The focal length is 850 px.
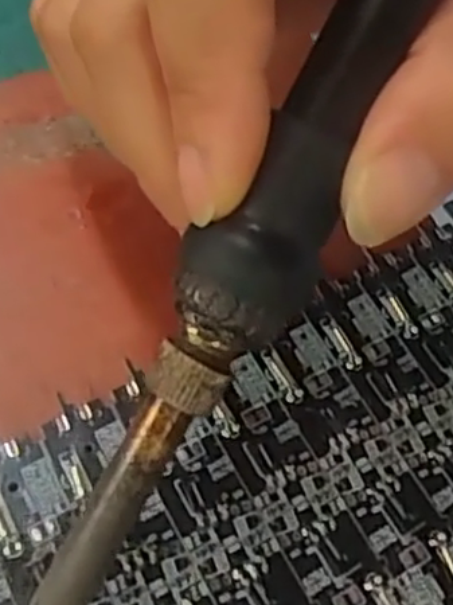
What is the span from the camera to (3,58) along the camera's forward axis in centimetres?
26.8

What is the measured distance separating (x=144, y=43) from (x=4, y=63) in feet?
0.50

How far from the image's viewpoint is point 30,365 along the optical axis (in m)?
0.18

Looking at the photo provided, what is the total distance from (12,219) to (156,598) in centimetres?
8.9

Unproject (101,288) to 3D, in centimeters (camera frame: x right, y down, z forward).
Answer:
(-2.9, -0.3, 19.3)

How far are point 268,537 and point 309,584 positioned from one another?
0.036ft

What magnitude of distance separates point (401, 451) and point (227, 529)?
40mm

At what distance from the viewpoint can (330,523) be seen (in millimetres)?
173

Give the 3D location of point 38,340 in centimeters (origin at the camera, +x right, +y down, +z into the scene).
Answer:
(-4.1, 0.8, 18.4)

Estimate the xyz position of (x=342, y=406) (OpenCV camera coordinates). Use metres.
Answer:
(0.024, 0.021, 0.185)

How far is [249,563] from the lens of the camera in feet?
0.55

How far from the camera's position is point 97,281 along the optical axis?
193 millimetres

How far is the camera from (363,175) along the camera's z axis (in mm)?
129

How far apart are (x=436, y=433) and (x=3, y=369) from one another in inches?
3.62

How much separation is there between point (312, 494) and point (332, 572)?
15mm

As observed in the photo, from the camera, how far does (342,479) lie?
178mm

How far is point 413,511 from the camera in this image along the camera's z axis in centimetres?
17.7

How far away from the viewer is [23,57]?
0.27 meters
